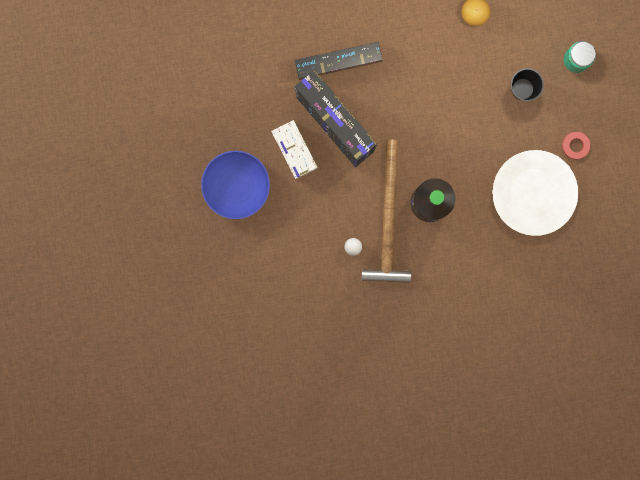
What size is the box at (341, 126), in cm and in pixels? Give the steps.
Physical span ≈ 21.5 cm
Opposite edges: (302, 80), (367, 157)
Apparent span = √((367 - 302)² + (157 - 80)²) = 101 px
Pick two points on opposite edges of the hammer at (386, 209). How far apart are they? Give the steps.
Physical span ≈ 31.5 cm
Opposite edges: (386, 141), (386, 281)
Apparent span = 281 - 141 = 140 px
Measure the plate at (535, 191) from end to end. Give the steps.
Physical span ≈ 19.1 cm
Opposite edges: (535, 150), (535, 235)
Apparent span = 235 - 150 = 85 px
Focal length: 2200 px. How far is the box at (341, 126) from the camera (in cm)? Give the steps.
Distance from the camera = focal length · physical span / apparent span = 2200 · 21.5 / 101 = 468.3 cm
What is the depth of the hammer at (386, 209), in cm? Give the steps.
Distance from the camera = focal length · physical span / apparent span = 2200 · 31.5 / 140 = 495.0 cm
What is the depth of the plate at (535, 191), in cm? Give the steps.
Distance from the camera = focal length · physical span / apparent span = 2200 · 19.1 / 85 = 494.4 cm
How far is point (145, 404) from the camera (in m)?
4.940
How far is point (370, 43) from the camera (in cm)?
491.7
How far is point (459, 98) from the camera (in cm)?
495.3
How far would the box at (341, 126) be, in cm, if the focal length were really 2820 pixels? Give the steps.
Distance from the camera = focal length · physical span / apparent span = 2820 · 21.5 / 101 = 600.3 cm
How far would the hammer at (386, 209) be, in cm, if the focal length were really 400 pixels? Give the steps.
Distance from the camera = focal length · physical span / apparent span = 400 · 31.5 / 140 = 90.0 cm
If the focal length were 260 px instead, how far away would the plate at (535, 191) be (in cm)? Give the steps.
Distance from the camera = focal length · physical span / apparent span = 260 · 19.1 / 85 = 58.4 cm
